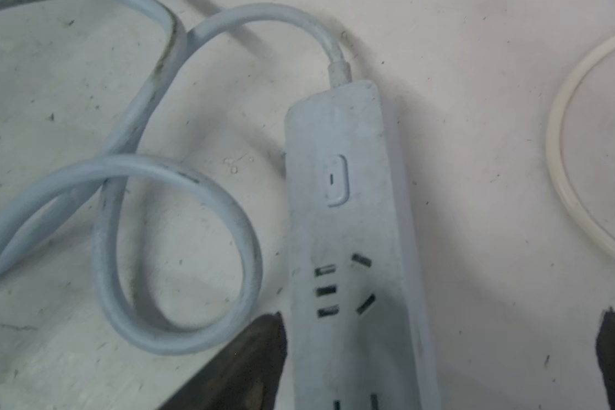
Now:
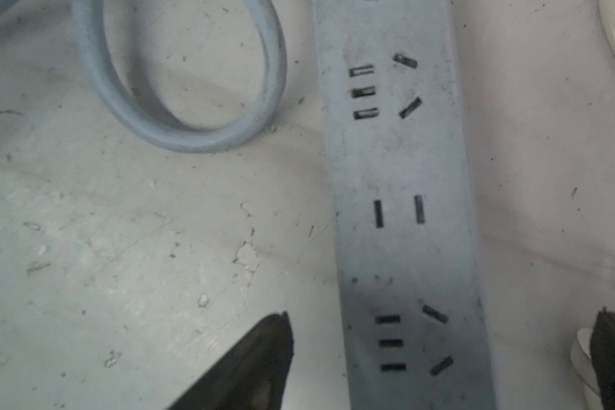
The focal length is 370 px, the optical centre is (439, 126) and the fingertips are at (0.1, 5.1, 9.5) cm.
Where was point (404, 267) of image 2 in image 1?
out of view
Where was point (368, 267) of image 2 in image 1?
out of view
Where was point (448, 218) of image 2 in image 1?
out of view
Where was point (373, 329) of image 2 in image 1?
out of view
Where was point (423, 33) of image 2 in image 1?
[376, 235]
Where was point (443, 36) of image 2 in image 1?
[392, 237]
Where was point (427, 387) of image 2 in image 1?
out of view
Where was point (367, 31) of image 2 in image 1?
[330, 234]
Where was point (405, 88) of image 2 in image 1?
[361, 286]
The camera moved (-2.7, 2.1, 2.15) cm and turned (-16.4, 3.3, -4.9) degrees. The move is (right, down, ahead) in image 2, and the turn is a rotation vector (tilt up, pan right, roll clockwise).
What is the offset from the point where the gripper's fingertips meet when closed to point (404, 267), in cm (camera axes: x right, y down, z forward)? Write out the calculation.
Same point in image 1: out of view, so can't triangulate
Depth by eye: about 10.8 cm
Right of the camera: about -1.0 cm
Down from the camera: about 3.8 cm
From the fingertips = (right, down, depth) - fingertips = (-1.0, 3.8, 10.8) - (0.1, 5.1, 9.5) = (-1.1, -1.3, 1.3) cm
Would closing now pinch that exact spot? no
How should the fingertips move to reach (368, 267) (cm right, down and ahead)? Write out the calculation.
Same point in image 1: out of view, so can't triangulate
Depth by eye: about 10.9 cm
Right of the camera: about -2.1 cm
Down from the camera: about 3.9 cm
From the fingertips = (right, down, depth) - fingertips = (-2.1, 3.9, 10.9) - (0.1, 5.1, 9.5) = (-2.2, -1.2, 1.4) cm
Would closing now pinch that exact spot? no
